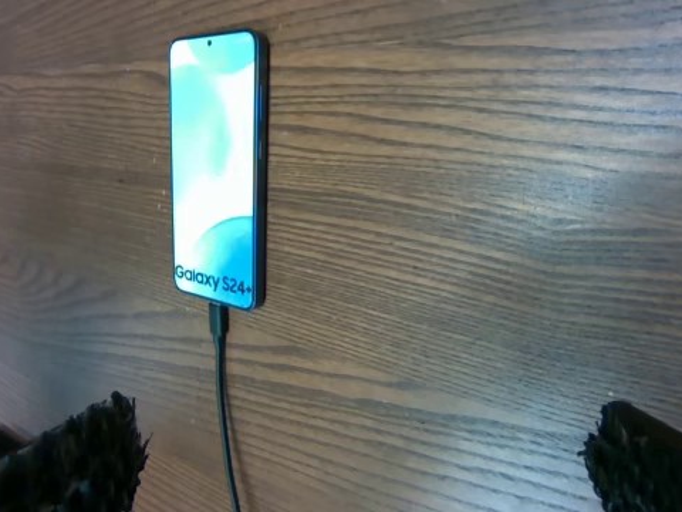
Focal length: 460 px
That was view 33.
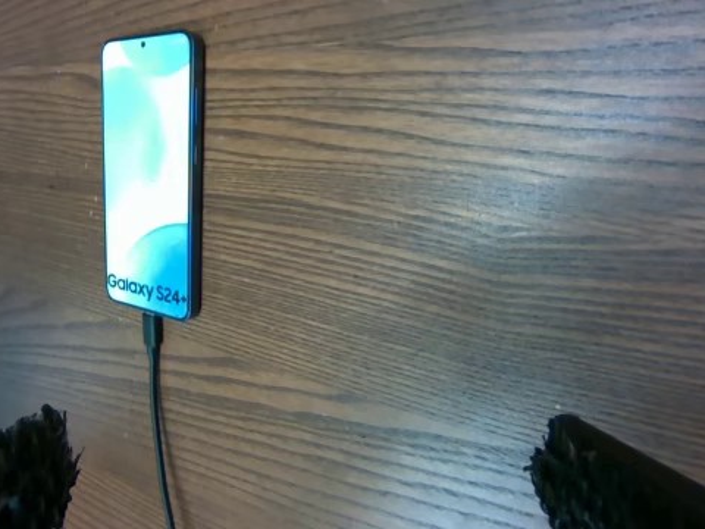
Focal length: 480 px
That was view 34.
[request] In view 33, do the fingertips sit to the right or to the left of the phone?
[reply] right
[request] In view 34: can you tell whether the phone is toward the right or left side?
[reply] left
